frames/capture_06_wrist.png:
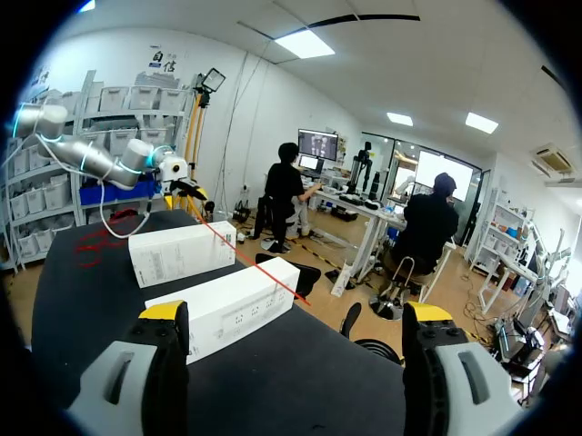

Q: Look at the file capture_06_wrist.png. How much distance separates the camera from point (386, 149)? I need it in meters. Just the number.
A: 5.1
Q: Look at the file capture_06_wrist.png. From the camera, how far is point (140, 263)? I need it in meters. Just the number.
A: 0.3
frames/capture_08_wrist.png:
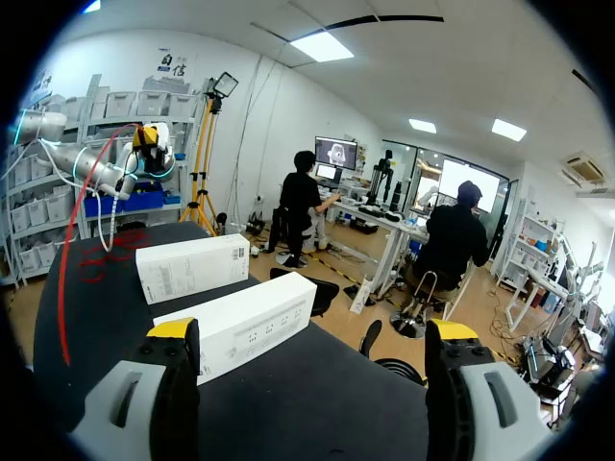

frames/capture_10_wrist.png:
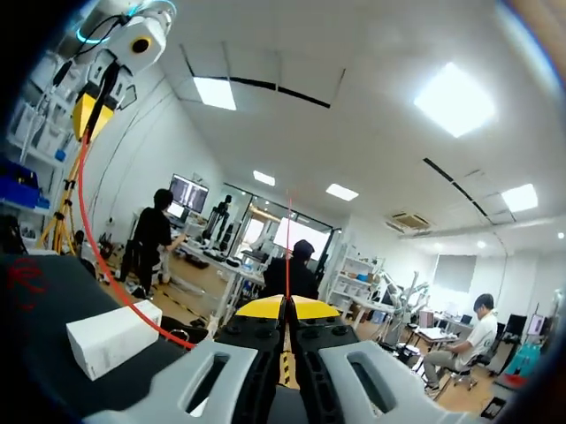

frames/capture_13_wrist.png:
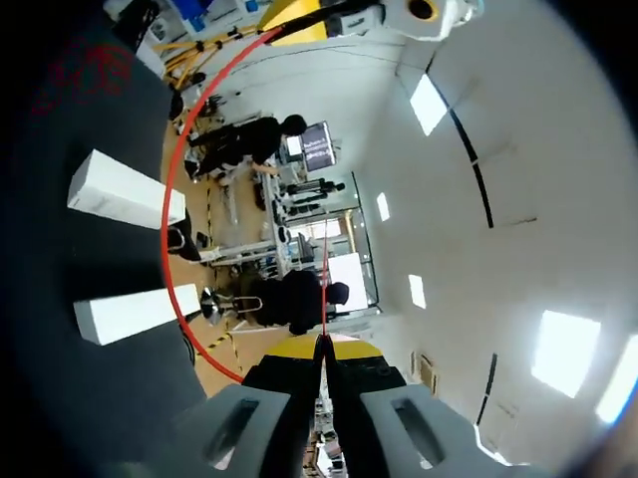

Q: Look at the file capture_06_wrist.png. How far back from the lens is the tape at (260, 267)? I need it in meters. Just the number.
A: 0.3
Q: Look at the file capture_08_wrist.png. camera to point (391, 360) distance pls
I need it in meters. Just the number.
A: 0.7
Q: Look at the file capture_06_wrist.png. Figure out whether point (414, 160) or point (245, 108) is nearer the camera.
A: point (245, 108)
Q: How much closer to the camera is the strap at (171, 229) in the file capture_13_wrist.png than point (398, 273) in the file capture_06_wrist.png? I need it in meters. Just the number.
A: 0.6
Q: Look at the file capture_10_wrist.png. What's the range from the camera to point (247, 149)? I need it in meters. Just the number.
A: 3.5
